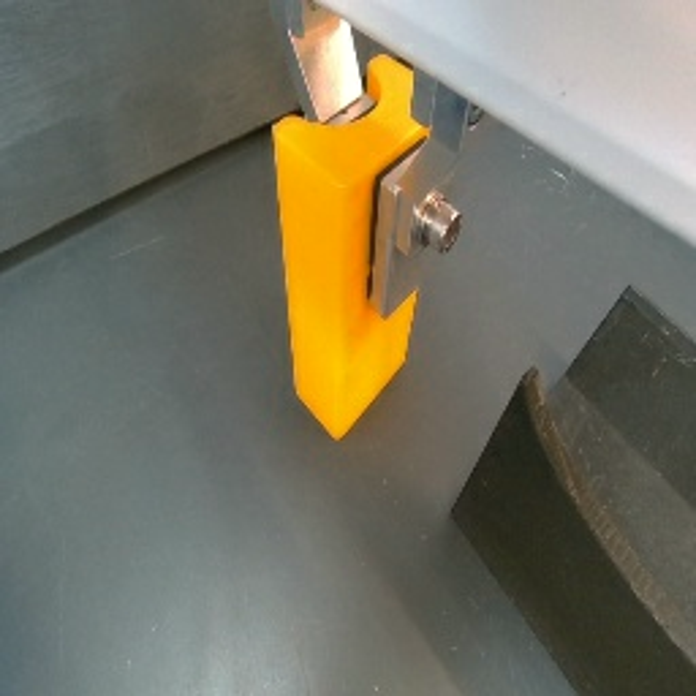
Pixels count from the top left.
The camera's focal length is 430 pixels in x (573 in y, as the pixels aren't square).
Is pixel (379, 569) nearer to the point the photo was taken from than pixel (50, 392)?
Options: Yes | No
Yes

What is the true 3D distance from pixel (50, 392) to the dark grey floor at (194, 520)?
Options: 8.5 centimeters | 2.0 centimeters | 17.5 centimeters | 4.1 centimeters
8.5 centimeters

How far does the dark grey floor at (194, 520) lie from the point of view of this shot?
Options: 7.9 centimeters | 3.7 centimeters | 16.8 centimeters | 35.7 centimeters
16.8 centimeters

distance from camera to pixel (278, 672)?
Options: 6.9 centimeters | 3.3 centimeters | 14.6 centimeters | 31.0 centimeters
14.6 centimeters

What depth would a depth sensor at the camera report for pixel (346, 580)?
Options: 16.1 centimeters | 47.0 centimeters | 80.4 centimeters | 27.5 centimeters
16.1 centimeters

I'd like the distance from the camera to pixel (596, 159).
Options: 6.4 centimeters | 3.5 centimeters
6.4 centimeters

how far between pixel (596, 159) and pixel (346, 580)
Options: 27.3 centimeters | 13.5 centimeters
13.5 centimeters

